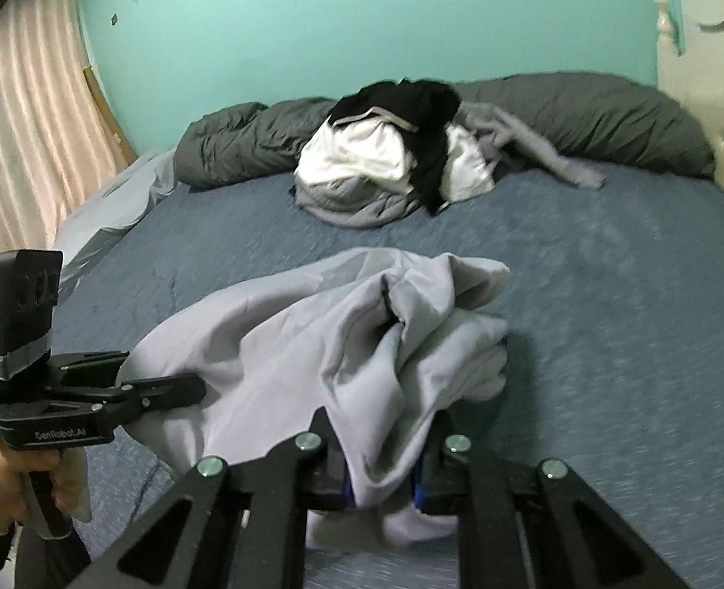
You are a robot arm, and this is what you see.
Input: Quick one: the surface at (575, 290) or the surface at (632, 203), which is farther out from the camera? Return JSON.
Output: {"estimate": "surface at (632, 203)"}
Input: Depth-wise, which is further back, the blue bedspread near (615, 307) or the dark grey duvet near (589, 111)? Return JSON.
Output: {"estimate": "dark grey duvet"}
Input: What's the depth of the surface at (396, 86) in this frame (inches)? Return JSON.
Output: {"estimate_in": 23.5}
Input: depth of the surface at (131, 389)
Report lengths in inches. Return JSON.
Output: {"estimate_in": 4.9}
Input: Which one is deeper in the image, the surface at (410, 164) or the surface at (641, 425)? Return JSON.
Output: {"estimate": "surface at (410, 164)"}
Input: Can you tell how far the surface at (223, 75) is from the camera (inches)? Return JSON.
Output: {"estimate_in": 41.5}
